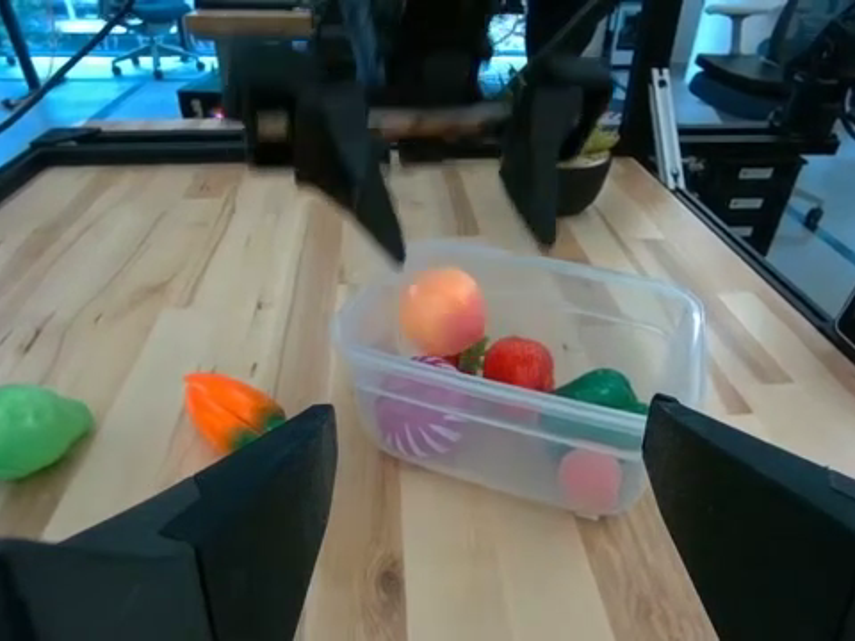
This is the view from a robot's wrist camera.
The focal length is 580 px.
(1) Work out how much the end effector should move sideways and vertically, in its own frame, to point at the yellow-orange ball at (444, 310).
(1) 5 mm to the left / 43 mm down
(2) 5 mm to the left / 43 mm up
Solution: 1
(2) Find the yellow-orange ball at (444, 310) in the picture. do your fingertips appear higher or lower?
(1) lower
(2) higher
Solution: 1
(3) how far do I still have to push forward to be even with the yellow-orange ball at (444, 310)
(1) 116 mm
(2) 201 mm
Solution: 2
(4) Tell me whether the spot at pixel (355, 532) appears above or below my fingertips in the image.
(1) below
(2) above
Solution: 1
